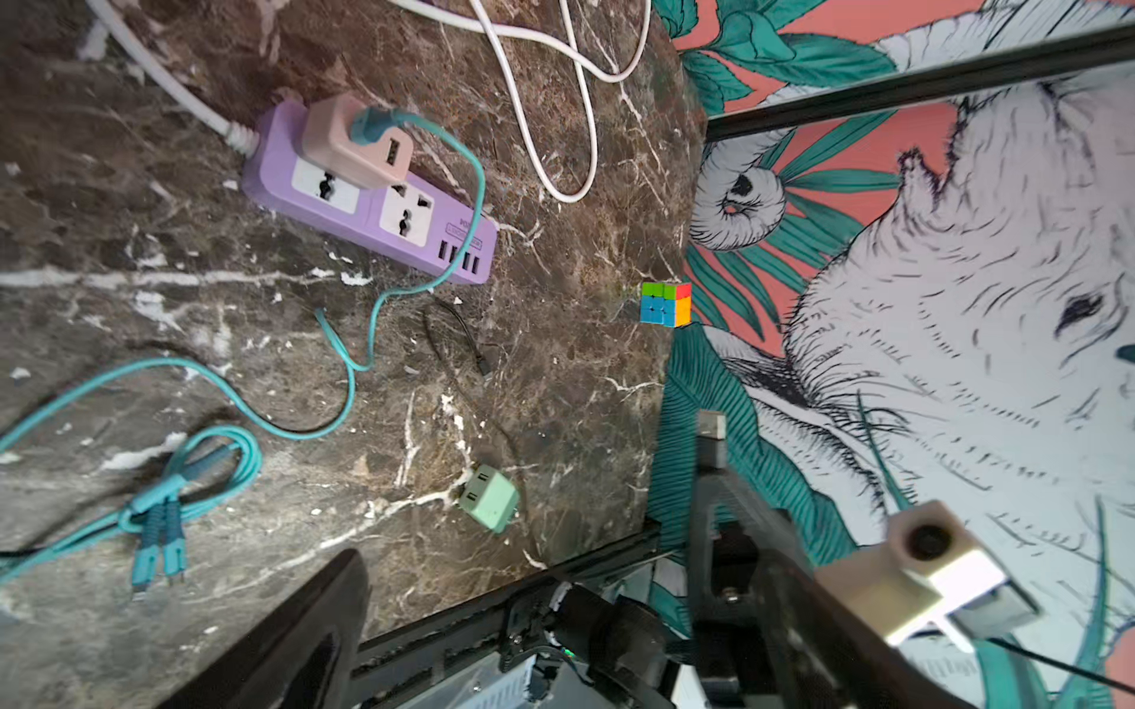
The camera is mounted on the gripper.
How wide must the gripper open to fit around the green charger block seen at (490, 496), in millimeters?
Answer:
approximately 51 mm
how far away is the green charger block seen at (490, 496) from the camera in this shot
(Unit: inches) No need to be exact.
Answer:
approximately 14 in
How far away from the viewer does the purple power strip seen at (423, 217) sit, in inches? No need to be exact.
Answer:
approximately 11 in
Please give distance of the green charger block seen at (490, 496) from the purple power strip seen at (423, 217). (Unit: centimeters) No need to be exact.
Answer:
approximately 22 cm
